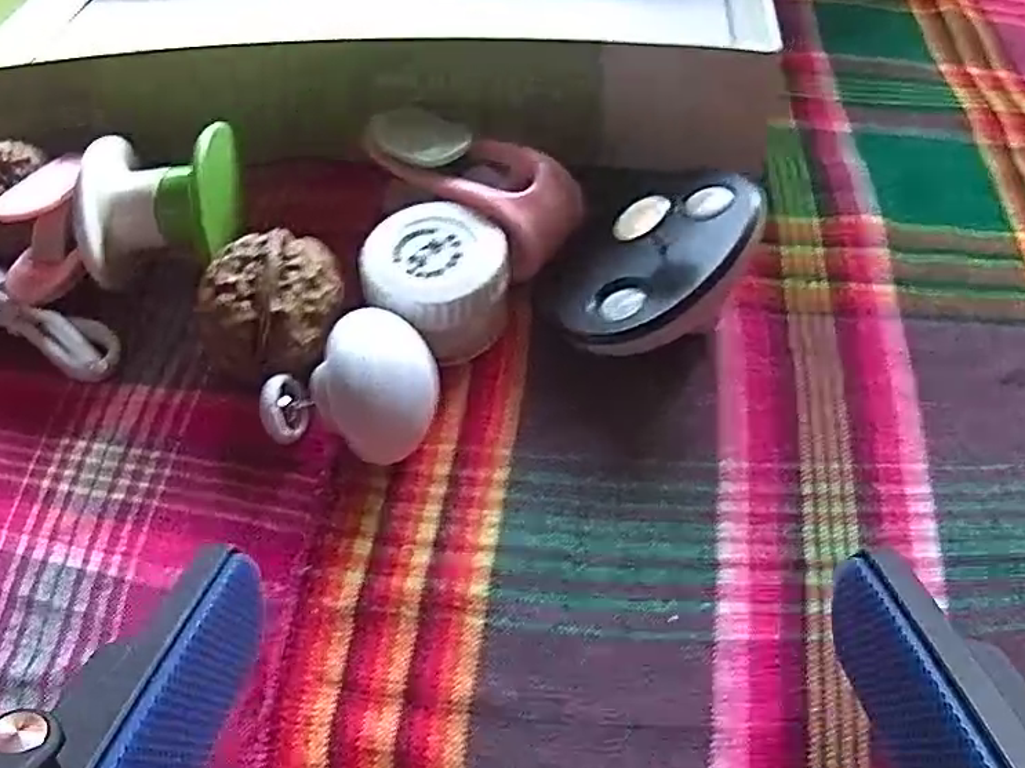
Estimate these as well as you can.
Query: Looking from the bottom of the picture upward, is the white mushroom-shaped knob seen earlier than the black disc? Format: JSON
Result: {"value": "yes"}
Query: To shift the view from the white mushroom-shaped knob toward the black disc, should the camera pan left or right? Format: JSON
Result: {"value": "right"}
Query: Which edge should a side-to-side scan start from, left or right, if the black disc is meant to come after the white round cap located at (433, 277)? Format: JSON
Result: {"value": "left"}
